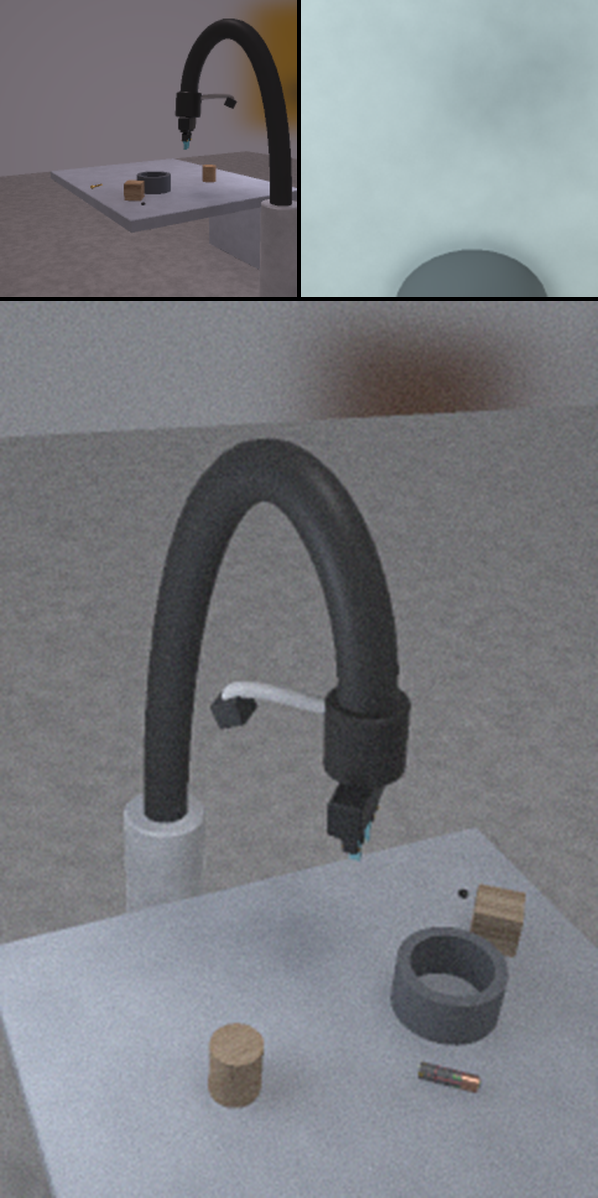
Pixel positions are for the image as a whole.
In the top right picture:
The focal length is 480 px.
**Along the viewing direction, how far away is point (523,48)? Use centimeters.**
23.7 cm

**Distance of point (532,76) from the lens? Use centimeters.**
24.2 cm

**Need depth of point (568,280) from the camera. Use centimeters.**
29.0 cm

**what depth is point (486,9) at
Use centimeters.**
23.1 cm

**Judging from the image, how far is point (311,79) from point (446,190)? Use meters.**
0.090 m

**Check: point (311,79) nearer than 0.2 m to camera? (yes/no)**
no

